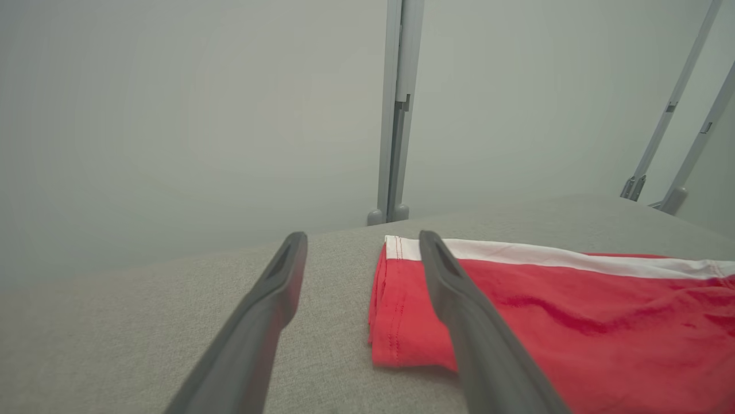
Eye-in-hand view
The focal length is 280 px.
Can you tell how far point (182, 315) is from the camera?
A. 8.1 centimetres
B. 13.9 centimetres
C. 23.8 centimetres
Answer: C
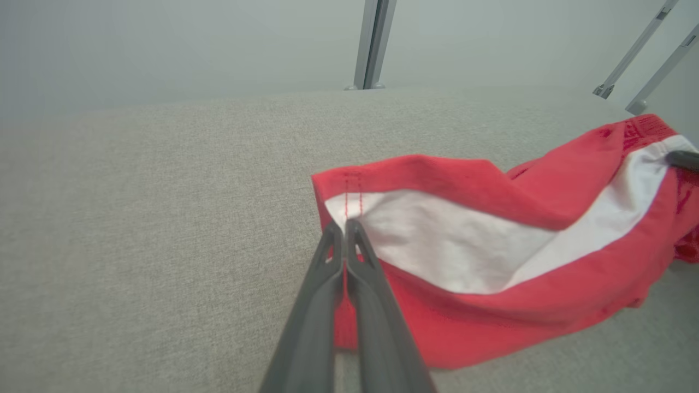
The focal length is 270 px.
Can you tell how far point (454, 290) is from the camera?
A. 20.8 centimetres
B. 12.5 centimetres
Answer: B
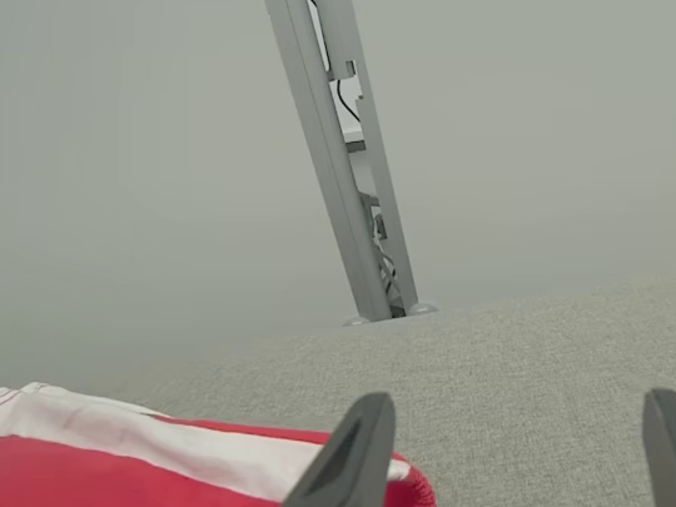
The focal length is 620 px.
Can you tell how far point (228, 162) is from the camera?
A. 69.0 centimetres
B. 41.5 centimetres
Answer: A
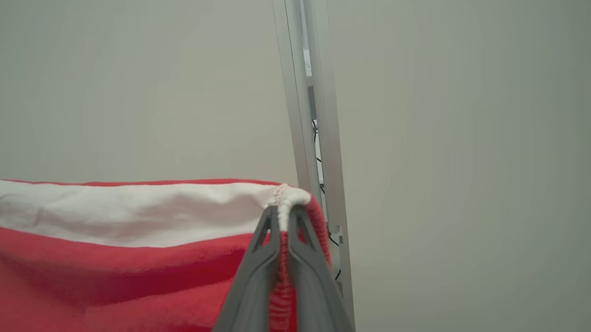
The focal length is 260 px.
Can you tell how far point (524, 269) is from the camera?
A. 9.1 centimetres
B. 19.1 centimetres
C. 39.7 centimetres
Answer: C
